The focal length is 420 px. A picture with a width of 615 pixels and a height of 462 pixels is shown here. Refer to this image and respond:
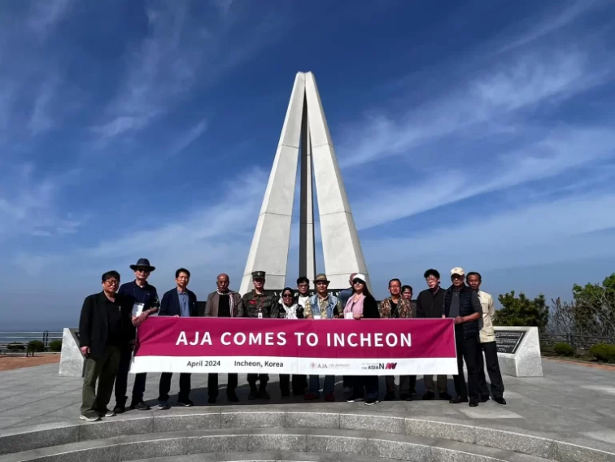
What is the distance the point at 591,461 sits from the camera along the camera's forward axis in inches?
152

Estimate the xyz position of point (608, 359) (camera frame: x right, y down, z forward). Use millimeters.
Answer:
(8826, 3752, 12406)

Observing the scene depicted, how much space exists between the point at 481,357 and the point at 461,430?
174cm

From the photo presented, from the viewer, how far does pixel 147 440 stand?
181 inches

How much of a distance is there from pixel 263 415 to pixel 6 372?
8.40m

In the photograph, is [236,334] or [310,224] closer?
[236,334]

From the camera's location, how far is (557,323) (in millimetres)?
26328

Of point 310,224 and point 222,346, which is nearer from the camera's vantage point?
point 222,346

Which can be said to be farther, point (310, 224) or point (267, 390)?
point (310, 224)

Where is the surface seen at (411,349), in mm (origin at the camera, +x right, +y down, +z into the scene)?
(1459, 1665, 5961)

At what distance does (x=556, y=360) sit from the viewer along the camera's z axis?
13.1 metres

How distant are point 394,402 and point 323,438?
5.64 feet

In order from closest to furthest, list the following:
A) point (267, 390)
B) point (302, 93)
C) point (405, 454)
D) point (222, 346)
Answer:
point (405, 454)
point (222, 346)
point (267, 390)
point (302, 93)

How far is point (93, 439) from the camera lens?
4.70 meters

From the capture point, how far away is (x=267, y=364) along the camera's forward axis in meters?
5.75

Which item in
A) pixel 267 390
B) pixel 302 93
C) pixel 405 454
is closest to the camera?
pixel 405 454

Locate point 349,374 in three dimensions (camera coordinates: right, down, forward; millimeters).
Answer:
(575, 1970, 5812)

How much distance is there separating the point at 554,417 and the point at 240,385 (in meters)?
4.97

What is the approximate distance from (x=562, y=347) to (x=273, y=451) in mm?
13220

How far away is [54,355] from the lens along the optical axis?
16.2m

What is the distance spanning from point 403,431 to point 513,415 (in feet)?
4.83

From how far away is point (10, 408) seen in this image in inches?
222

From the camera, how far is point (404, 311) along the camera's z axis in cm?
637
